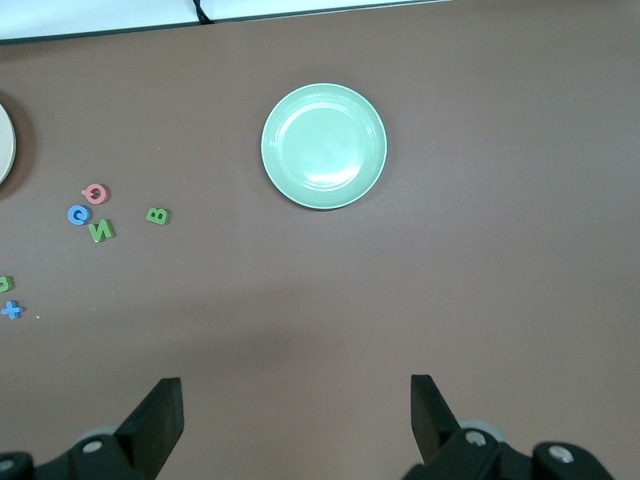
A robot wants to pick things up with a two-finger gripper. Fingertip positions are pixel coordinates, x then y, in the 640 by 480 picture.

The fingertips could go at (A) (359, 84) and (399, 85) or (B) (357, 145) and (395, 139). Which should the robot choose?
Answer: B

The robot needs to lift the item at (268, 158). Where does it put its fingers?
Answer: [[250, 155], [294, 150]]

